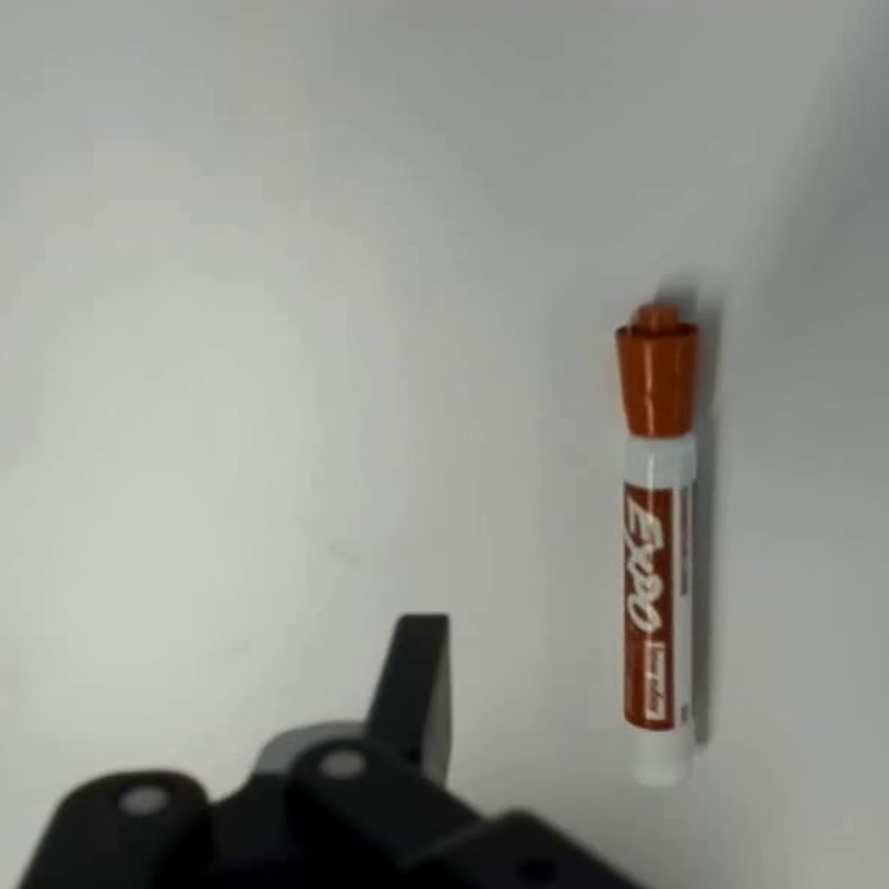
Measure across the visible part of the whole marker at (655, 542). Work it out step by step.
Physical span ≈ 1.8 cm
Opposite edges: (621, 542), (695, 542)
Apparent span = 695 - 621 = 74 px
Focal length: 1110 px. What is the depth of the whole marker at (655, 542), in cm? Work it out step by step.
Depth = focal length * physical span / apparent span = 1110 * 1.8 / 74 = 27.0 cm
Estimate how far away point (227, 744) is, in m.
0.311
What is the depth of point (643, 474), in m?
0.258
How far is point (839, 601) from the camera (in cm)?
27.6
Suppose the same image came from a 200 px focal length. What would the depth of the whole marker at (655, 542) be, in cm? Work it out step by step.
Depth = focal length * physical span / apparent span = 200 * 1.8 / 74 = 4.9 cm
